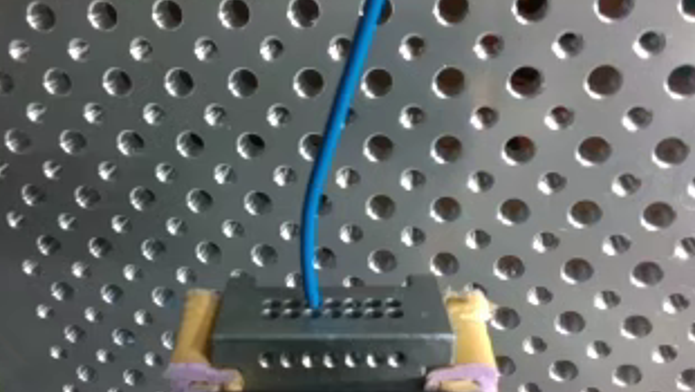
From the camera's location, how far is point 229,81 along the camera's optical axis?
0.650ft

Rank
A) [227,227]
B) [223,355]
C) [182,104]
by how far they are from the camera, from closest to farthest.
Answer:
[223,355]
[182,104]
[227,227]

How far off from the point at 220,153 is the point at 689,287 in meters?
0.15

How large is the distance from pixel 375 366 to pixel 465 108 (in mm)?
110

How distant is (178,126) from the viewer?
8.14 inches

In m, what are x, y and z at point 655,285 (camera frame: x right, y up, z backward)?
(0.093, -0.027, -0.208)

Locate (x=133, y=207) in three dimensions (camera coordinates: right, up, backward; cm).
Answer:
(-7.1, -0.4, -22.3)

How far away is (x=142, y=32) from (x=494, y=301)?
0.445 ft

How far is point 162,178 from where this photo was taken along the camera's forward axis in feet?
0.71

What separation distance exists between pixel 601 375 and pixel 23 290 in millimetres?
205

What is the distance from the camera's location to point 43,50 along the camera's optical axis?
197mm

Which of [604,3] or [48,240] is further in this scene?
[48,240]

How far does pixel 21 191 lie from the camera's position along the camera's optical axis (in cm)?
22.2

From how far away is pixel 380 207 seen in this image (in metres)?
0.21

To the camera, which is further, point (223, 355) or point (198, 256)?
point (198, 256)

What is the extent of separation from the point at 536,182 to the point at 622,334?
6.1 centimetres

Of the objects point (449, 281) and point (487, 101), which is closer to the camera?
point (487, 101)

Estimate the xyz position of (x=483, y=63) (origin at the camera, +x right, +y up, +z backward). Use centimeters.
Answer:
(3.6, 3.5, -18.4)

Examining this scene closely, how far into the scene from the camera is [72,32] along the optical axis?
0.19 meters

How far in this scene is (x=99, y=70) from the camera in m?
0.20

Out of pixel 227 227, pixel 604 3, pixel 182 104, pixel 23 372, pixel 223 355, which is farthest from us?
pixel 23 372

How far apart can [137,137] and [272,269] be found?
0.202 feet

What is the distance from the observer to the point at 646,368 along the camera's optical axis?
0.22 metres
